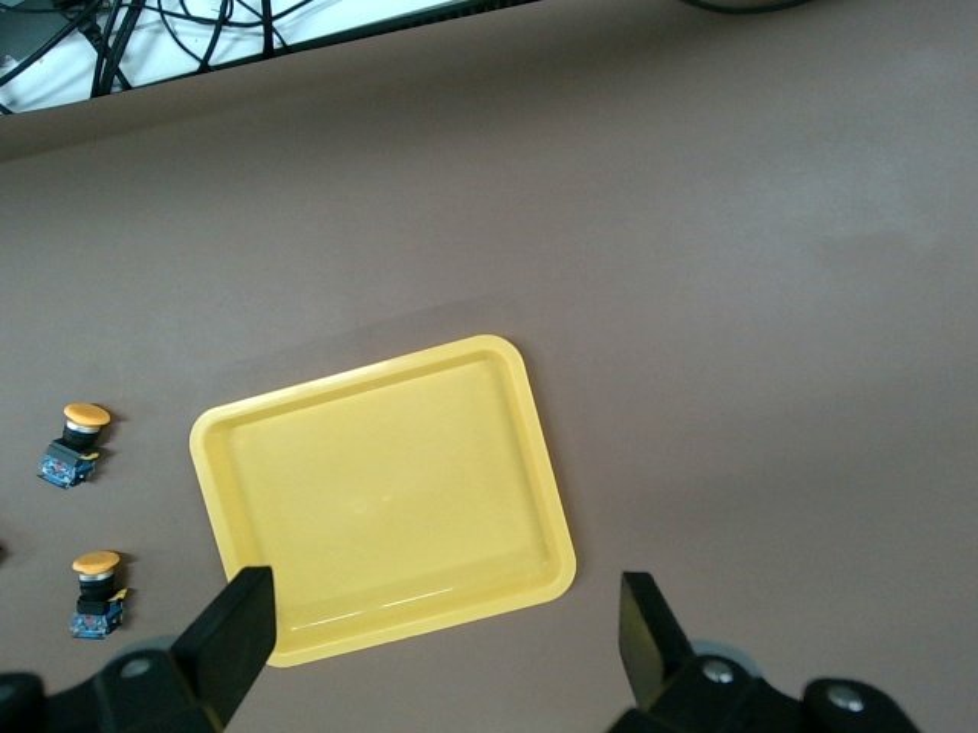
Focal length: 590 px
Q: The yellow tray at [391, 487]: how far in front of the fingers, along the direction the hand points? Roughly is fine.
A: Around 0.42 m.
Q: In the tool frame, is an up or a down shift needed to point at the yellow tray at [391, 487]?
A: Down.
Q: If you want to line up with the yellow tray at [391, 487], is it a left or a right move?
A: Left.
